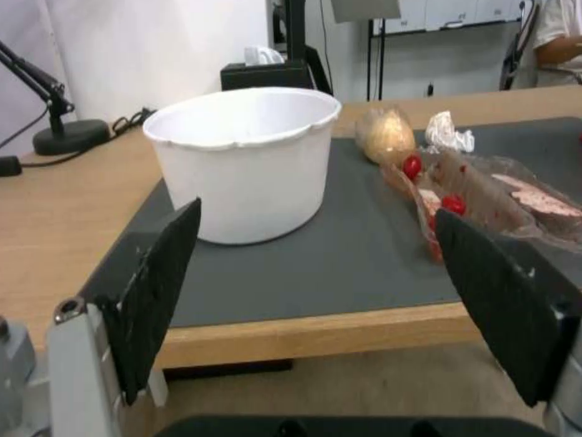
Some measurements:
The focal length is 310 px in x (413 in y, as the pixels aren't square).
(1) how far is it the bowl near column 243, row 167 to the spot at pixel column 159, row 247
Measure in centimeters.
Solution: roughly 19.9cm
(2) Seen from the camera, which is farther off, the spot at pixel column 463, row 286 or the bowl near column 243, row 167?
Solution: the bowl near column 243, row 167
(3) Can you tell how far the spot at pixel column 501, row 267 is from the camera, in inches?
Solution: roughly 3.5in
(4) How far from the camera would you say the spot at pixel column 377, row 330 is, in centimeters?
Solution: roughly 24.3cm
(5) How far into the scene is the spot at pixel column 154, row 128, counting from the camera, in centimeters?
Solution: roughly 35.5cm
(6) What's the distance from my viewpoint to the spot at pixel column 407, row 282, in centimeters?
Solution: roughly 27.3cm
